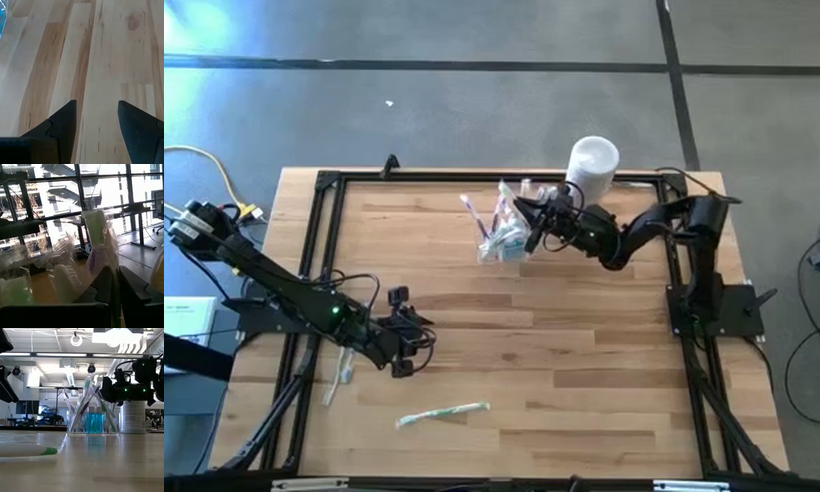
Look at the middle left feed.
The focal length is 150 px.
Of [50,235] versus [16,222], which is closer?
[16,222]

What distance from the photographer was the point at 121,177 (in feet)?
12.643

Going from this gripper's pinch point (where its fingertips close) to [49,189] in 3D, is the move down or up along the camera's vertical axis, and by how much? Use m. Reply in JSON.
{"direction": "up", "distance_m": 1.274}

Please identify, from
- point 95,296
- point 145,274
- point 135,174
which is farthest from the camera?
point 135,174

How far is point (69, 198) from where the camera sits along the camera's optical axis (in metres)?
3.545

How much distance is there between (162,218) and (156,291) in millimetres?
4090

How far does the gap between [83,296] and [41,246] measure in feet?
11.911

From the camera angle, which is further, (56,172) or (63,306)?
(56,172)

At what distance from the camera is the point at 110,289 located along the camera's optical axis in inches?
2.70

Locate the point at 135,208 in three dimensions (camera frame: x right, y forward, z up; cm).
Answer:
(105.7, 279.6, 74.4)

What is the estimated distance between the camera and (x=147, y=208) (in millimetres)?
2768

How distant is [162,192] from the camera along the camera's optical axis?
392.0cm

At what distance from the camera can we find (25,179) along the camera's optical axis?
1233mm

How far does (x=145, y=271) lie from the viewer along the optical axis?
2036mm

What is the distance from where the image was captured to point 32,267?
0.562 m

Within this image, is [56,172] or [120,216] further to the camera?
[56,172]

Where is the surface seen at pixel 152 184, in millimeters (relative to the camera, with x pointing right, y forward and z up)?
(2114, 4175, 1864)

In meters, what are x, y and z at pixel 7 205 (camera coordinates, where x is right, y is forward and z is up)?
(-1.486, 3.167, 0.819)

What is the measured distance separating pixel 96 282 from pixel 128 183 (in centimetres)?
445.4

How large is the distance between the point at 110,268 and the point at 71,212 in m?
3.616

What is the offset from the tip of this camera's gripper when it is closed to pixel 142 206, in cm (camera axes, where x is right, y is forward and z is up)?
(117.1, 268.2, 81.1)

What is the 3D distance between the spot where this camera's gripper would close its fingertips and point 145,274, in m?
2.072

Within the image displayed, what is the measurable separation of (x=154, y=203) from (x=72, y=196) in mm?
2336

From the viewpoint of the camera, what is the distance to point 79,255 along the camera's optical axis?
0.606 meters

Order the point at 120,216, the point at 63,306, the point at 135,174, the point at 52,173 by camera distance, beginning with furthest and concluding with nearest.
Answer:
1. the point at 135,174
2. the point at 52,173
3. the point at 120,216
4. the point at 63,306

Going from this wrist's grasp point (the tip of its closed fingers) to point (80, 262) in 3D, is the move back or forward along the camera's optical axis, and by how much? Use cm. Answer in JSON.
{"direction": "forward", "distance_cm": 46.3}

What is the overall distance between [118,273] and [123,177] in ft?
14.358
